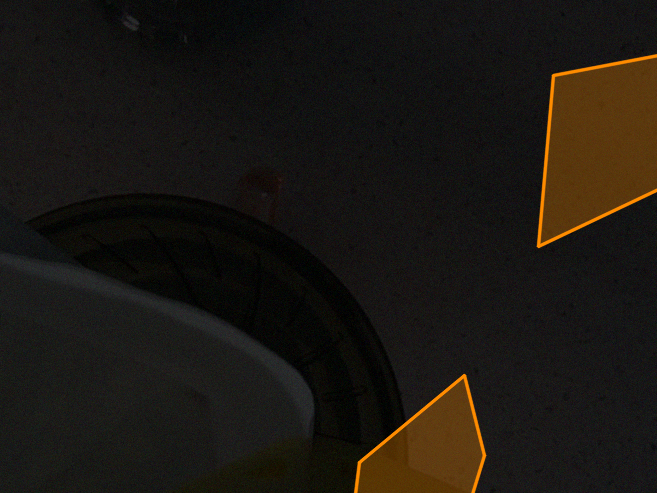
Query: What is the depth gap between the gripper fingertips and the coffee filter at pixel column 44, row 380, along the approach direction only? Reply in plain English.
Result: About 24 millimetres, forward only.
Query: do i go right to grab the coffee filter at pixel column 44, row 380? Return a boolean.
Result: False
